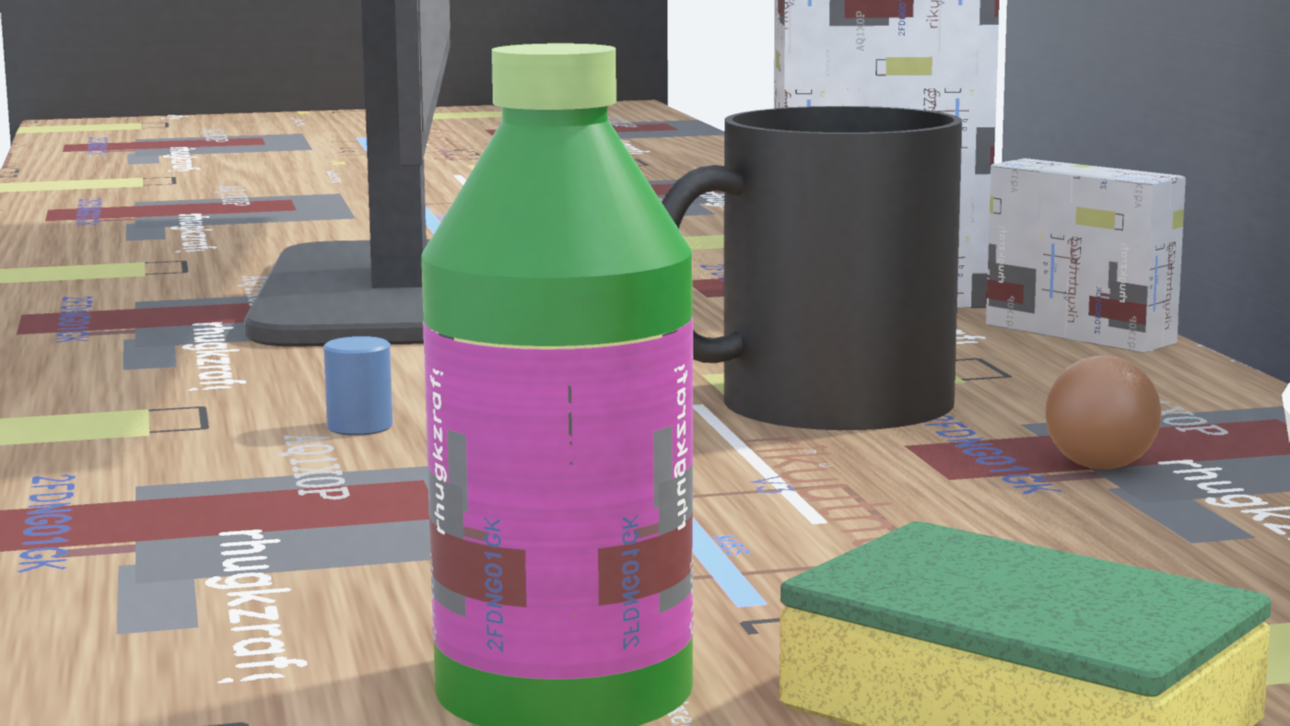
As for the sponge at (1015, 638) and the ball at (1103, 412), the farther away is the ball.
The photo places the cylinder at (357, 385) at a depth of 789 millimetres.
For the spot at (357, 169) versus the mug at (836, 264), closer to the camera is the mug at (836, 264).
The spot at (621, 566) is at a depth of 513 millimetres.
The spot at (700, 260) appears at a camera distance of 1140 millimetres.
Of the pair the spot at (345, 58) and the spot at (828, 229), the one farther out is the spot at (345, 58).
